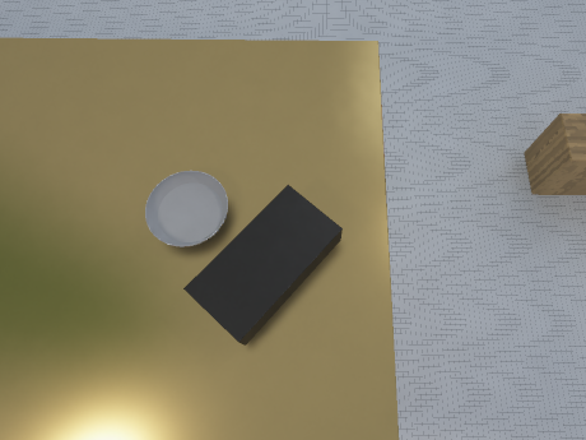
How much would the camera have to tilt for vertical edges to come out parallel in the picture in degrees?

68

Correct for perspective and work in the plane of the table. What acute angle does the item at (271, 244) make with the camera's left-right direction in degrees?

47

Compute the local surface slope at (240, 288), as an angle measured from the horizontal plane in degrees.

0

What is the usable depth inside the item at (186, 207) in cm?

2

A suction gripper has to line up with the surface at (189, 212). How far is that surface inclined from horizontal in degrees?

0

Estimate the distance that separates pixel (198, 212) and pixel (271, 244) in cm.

18

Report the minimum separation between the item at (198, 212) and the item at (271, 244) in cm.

5

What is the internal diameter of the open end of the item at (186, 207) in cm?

15

